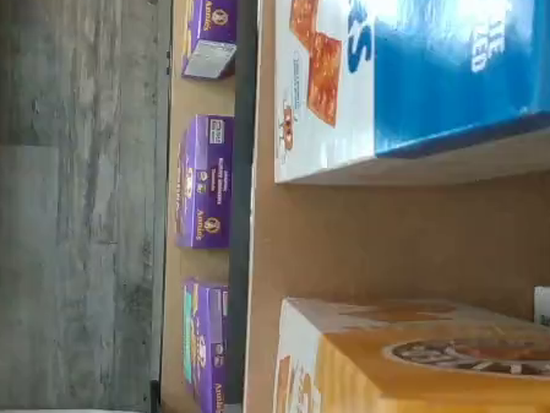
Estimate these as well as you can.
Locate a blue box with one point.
(479, 32)
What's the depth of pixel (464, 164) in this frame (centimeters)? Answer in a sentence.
The estimated depth of pixel (464, 164) from the camera is 21.8 cm.
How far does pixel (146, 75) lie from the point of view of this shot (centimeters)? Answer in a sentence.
From the look of it, pixel (146, 75) is 103.6 cm from the camera.
